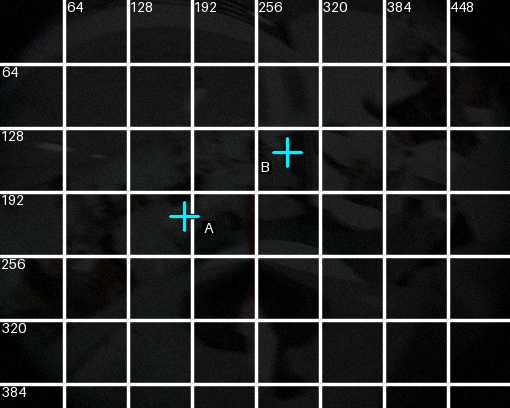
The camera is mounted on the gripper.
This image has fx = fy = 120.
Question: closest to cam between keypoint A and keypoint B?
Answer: Keypoint A

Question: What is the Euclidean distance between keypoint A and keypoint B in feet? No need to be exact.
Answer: 4 feet

